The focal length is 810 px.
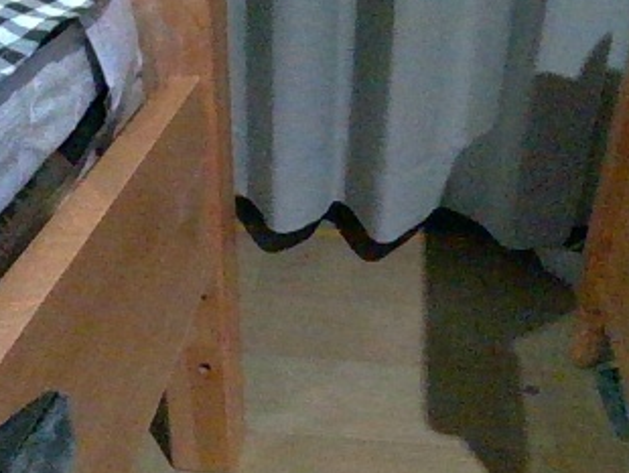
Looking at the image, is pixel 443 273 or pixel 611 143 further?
pixel 443 273

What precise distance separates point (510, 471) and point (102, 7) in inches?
22.08

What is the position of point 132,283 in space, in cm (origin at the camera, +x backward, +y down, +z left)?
(-41.2, 2.4, 9.2)

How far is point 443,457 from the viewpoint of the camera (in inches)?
30.42

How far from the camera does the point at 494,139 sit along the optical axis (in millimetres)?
1018

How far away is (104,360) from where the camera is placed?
1.229 ft

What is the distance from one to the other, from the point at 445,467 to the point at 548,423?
0.130m

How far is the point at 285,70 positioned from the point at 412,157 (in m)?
0.199

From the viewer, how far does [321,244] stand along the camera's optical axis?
1133mm

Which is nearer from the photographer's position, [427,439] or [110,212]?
[110,212]

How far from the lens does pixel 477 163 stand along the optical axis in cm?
105.4

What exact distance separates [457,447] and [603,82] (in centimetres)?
44.0

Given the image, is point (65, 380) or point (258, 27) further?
point (258, 27)

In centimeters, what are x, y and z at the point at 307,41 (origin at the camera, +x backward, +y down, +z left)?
(-91.4, -21.8, 0.8)

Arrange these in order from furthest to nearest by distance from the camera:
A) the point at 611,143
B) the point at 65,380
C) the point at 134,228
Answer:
1. the point at 611,143
2. the point at 134,228
3. the point at 65,380

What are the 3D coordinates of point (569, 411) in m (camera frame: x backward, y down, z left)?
(-0.833, 0.181, -0.264)

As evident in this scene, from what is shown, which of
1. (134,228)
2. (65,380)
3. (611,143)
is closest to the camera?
(65,380)

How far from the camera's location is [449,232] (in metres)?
1.165

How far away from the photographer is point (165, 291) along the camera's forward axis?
1.523 ft

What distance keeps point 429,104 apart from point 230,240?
46.5 cm

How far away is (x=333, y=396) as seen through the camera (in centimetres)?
84.9

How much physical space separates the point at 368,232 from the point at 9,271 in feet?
2.563

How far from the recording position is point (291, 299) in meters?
1.015
